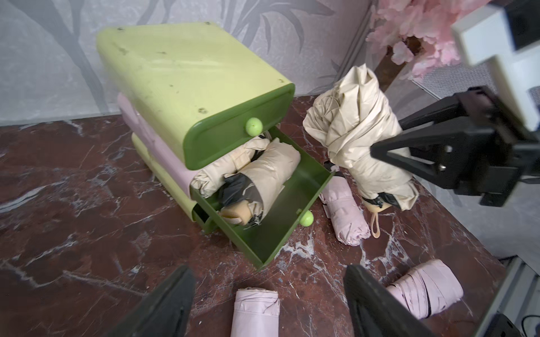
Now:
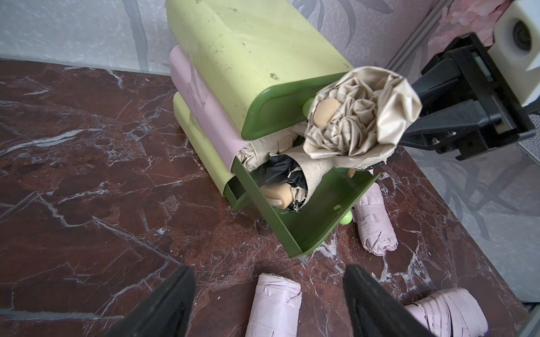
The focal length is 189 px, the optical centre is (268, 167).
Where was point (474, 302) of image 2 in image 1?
[448, 270]
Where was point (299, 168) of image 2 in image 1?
[252, 184]
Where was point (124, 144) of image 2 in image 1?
[90, 191]
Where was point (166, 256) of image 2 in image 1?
[143, 294]
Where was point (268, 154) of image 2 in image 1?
[223, 176]
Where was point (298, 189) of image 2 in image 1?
[255, 203]
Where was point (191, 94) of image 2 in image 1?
[142, 134]
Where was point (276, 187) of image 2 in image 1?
[234, 206]
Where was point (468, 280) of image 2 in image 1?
[444, 249]
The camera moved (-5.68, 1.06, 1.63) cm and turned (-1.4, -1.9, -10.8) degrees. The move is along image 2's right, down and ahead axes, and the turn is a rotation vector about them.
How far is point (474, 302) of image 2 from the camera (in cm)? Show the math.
Same point in image 1: (448, 270)
Lens distortion: small, but non-square pixels can throw off triangulation
Estimated depth ~ 34.6 cm
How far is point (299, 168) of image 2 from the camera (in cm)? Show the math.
Same point in image 1: (252, 184)
Lens distortion: small
Without the rotation = (252, 184) rotated by (1.4, 1.9, 10.8) degrees = (256, 177)
Parallax in x = 256 - 299 = -43 px
Pixels from centre = 256 - 268 = -12 px
Depth = (focal length * move right - pixels from centre * move ahead) / parallax = (189 * (-5.68) - (-12) * 1.63) / (-43) = (-1073.52 - (-19.56)) / (-43) = -1053.96 / (-43) = 24.5 cm
